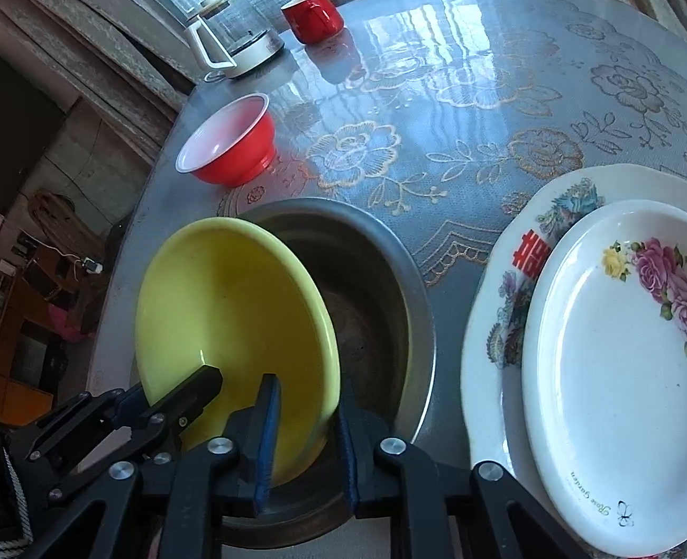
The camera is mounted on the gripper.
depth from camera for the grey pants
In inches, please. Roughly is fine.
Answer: Not in view
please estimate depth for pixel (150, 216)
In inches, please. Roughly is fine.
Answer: 15
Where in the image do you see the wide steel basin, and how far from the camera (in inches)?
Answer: (392, 297), 5 inches
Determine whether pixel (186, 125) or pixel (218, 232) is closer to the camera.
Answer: pixel (218, 232)
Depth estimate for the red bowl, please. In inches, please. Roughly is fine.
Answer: 10
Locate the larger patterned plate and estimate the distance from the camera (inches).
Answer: (514, 266), 5 inches
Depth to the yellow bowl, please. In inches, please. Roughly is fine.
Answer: 6
